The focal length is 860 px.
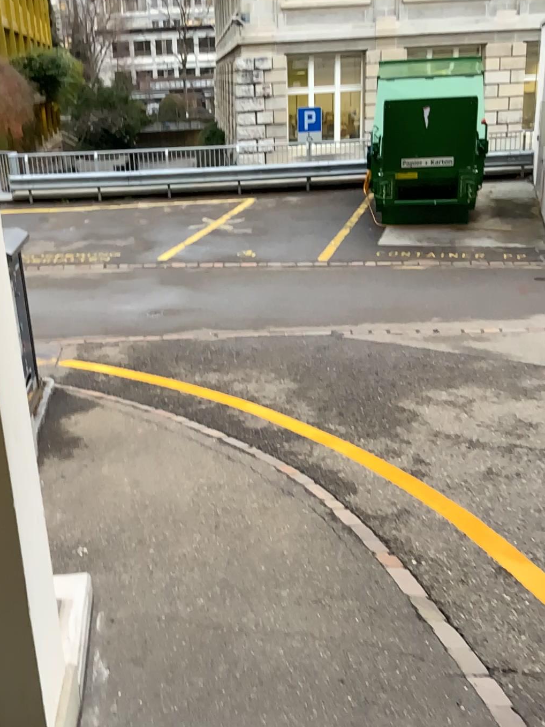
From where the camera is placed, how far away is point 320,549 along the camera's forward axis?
14.6 ft

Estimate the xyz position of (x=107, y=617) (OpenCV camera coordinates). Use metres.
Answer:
(-0.77, 1.18, 3.90)

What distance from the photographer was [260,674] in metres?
3.45

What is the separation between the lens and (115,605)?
13.1ft

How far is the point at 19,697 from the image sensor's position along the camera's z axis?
2746 mm

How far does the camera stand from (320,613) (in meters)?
3.89

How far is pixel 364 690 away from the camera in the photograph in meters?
3.35

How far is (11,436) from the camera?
2.48 meters

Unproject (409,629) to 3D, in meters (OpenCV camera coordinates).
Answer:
(0.60, 1.17, 3.75)

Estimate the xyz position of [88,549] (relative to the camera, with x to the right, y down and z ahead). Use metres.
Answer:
(-0.99, 0.99, 4.48)

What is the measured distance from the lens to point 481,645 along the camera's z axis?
3.64 metres

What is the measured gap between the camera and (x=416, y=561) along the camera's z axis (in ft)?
14.2
